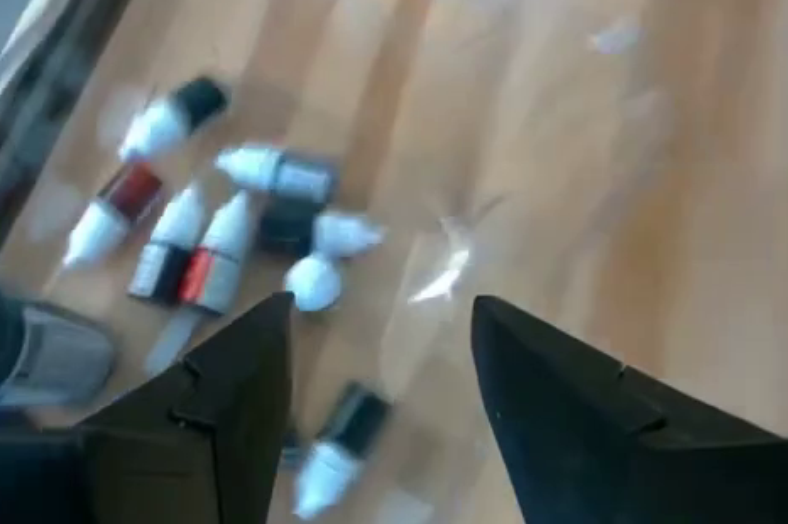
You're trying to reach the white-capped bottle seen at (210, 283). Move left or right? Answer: Going by the photo, left.
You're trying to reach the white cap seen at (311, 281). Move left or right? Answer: Going by the photo, left.
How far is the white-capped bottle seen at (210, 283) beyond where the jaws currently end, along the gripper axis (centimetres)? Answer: The white-capped bottle seen at (210, 283): 8.3 centimetres.
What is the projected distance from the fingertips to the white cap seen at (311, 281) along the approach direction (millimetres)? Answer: 85 millimetres ahead.
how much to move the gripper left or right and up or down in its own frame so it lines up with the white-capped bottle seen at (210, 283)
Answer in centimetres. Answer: It's 5.9 centimetres left and 3.1 centimetres down in the gripper's frame.
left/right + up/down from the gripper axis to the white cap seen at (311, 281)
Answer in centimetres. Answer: Aligning the claw with the white cap seen at (311, 281) in the tool frame takes 2.2 centimetres left and 3.1 centimetres down.
